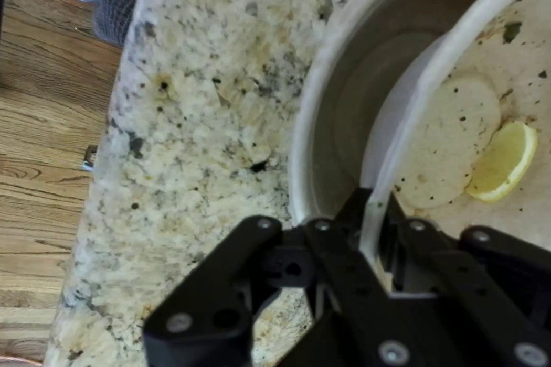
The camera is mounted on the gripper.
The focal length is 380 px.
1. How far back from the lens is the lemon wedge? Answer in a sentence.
The lemon wedge sits 241mm from the camera.
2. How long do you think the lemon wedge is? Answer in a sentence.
The span of the lemon wedge along its longest direction is 54mm.
